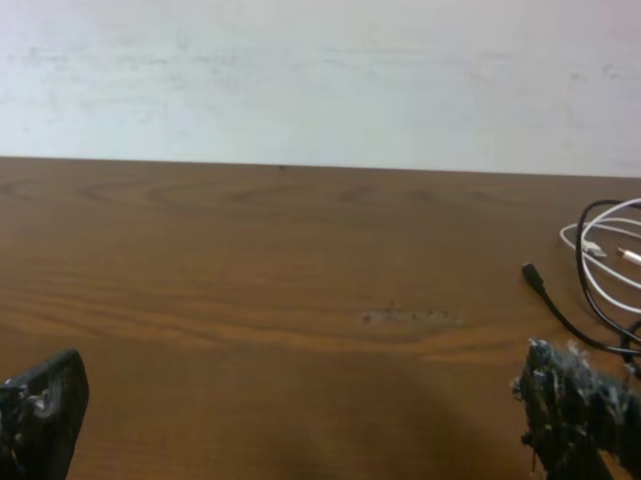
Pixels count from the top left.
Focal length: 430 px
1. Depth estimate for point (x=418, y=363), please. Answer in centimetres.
Depth: 32.0 cm.
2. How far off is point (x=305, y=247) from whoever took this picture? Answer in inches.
The camera is 17.5 in from point (x=305, y=247).
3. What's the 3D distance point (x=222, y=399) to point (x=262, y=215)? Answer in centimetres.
Just about 25.0 cm.
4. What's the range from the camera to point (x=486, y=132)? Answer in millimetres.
It's 588 mm away.
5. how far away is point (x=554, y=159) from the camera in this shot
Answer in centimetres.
60.4 cm from the camera.
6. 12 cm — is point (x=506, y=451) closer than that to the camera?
nope
